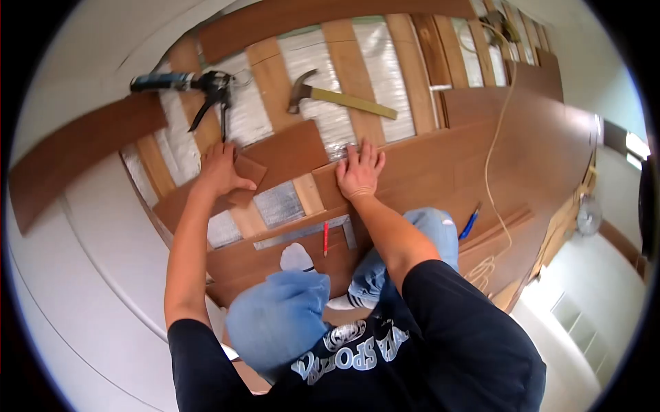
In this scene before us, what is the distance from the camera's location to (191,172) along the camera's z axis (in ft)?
1.619

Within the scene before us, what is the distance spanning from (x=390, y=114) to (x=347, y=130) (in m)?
0.129

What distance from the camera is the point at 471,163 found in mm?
676

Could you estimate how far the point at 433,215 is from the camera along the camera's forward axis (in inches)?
17.26

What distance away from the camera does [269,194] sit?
0.578 m

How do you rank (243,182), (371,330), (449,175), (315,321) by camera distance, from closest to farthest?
(371,330) < (315,321) < (243,182) < (449,175)

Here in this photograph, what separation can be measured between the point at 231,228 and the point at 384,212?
0.452 m

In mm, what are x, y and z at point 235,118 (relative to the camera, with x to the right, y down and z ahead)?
(-249, -230, 471)

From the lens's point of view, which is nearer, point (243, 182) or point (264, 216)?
point (243, 182)

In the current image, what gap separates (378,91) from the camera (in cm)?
51.5

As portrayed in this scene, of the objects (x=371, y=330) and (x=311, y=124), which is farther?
(x=311, y=124)

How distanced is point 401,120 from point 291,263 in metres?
0.544

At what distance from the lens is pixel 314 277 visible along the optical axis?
59.7 cm

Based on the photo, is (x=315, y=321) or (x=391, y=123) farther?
(x=391, y=123)

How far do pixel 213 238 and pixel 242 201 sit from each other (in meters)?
0.195

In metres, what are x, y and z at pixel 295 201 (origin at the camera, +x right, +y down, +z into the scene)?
(-0.106, -0.020, 0.604)

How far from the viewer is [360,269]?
71.1 centimetres

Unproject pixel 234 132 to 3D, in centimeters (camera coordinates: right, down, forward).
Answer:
(-25.3, -19.8, 48.7)

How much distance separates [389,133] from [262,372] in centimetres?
64.2

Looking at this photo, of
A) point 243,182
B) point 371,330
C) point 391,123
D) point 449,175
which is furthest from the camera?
point 449,175

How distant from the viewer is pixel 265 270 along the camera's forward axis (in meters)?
0.656

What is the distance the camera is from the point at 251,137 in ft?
1.641

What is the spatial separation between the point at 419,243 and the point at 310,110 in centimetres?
41.1
